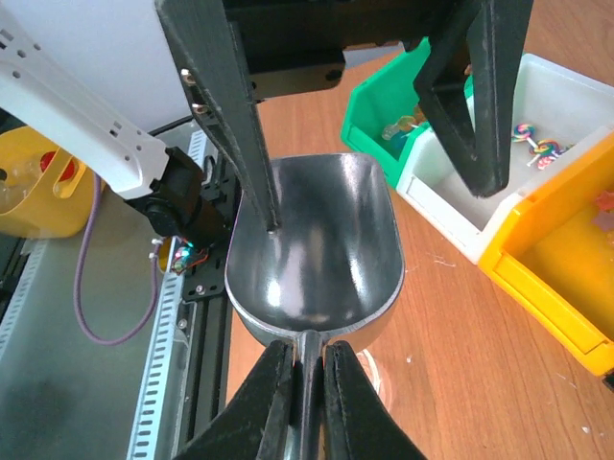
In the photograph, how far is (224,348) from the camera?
44.7 cm

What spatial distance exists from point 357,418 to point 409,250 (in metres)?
0.365

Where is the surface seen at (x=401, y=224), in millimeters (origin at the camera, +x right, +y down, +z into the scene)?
(107, -5, 429)

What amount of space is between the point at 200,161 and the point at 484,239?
19.38 inches

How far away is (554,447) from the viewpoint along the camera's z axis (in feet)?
0.922

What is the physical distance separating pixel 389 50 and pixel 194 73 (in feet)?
1.857

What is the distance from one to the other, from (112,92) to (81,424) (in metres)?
0.570

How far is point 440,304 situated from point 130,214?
21.29 inches

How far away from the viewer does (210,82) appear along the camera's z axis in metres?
0.113

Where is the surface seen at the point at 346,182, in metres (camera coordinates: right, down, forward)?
(0.015, -0.018, 0.144)

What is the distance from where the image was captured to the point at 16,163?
800 millimetres

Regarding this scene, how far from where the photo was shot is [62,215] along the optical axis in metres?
0.656

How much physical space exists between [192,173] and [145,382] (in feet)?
0.884

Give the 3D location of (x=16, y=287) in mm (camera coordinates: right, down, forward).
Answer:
(-549, 111, 702)

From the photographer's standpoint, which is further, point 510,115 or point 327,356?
point 510,115

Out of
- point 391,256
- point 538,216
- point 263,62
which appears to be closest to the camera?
point 391,256

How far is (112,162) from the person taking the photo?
380mm

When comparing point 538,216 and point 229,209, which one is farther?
point 229,209

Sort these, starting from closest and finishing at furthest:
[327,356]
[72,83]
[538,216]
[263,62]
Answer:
1. [327,356]
2. [263,62]
3. [538,216]
4. [72,83]

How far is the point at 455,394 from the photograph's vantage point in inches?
12.78

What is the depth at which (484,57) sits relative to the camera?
127 mm

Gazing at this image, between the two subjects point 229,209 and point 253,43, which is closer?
point 253,43

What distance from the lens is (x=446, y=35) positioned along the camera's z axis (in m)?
0.149
